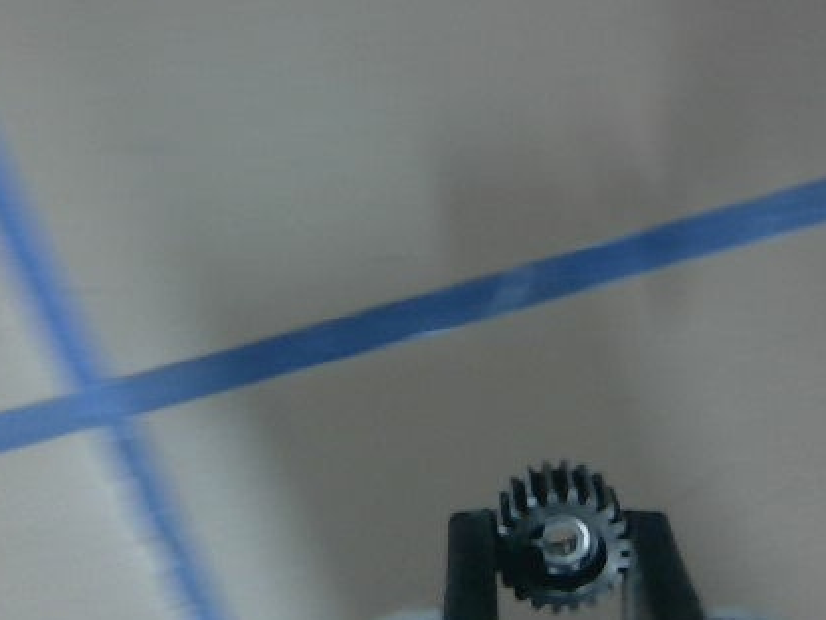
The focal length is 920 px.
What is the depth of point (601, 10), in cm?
18.7
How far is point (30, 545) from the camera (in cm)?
21.4
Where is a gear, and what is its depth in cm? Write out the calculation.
Position in the image: (563, 523)
Opposite edges: (500, 547), (624, 522)
Span in the image = √((624 - 500)² + (547 - 522)²) = 126 px
Physical span ≈ 2.0 cm
Distance from the camera = focal length · physical span / span in the image = 920 · 2.0 / 126 = 14.6 cm
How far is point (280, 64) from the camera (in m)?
0.189
